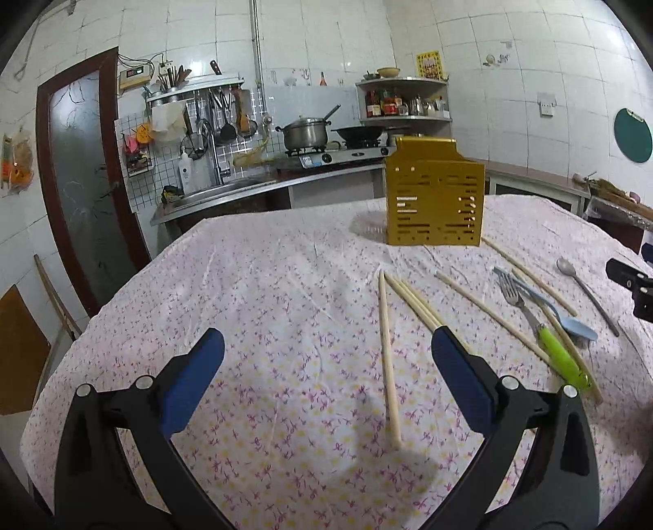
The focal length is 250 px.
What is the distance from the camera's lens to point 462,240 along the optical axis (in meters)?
0.352

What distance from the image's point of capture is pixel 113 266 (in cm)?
119.1

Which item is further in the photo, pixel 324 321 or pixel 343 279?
pixel 343 279

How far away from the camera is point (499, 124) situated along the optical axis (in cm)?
130.8

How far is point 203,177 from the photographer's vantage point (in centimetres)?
132.9

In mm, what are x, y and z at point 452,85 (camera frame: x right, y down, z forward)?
(1012, -1409, 1469)

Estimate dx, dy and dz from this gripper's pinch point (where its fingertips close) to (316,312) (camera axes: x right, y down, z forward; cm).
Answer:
(-1.0, 1.9, 12.4)

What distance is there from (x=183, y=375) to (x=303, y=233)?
385mm

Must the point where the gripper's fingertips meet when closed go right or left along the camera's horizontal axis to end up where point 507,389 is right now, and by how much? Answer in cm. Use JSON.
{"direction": "right", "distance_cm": 5.8}

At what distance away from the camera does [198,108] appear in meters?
1.150

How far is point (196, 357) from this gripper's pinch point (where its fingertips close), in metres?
0.069

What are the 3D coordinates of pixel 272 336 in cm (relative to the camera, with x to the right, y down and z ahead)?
(-5.1, 7.1, 22.6)

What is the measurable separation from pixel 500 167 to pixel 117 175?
7.525ft

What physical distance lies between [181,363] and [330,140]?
1865mm

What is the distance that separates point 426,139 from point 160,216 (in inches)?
38.16

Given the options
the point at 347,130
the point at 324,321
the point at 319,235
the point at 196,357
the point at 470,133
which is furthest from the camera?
the point at 470,133

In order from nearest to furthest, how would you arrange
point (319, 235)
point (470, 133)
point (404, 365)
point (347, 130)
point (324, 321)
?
1. point (404, 365)
2. point (324, 321)
3. point (319, 235)
4. point (347, 130)
5. point (470, 133)

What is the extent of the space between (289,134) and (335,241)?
3.556 ft

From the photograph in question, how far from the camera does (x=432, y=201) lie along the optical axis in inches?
13.28

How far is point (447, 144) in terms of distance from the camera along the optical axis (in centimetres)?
35.8

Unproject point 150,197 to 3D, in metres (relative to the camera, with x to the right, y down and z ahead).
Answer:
(-1.052, -0.377, 1.208)

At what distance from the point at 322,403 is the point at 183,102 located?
152.7 centimetres

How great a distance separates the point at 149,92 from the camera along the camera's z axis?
913 millimetres

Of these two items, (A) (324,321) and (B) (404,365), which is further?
(A) (324,321)

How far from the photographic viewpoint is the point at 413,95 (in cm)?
171.1

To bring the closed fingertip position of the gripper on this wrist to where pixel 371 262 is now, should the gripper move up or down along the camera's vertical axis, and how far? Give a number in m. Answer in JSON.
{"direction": "up", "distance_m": 0.032}

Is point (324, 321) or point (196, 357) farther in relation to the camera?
point (324, 321)
